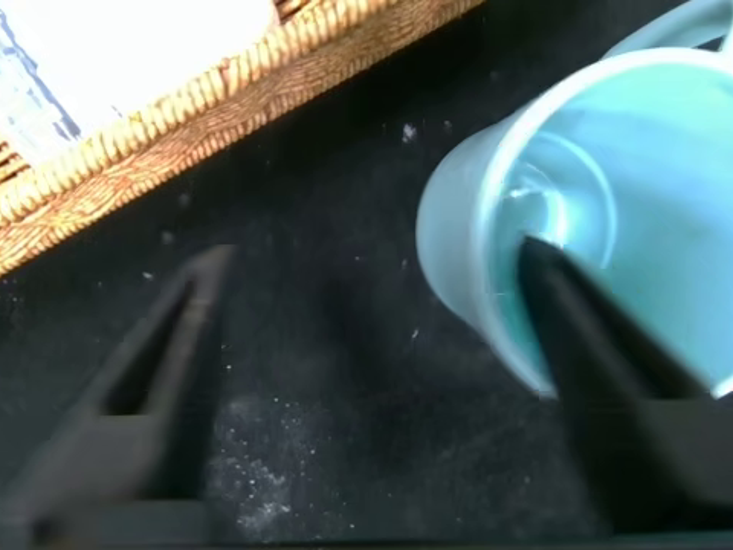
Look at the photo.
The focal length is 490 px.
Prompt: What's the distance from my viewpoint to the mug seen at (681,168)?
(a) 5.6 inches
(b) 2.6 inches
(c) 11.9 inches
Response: a

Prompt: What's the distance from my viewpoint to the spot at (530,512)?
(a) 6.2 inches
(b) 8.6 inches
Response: b

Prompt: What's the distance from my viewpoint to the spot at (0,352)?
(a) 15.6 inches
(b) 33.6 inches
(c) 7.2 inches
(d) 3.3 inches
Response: c

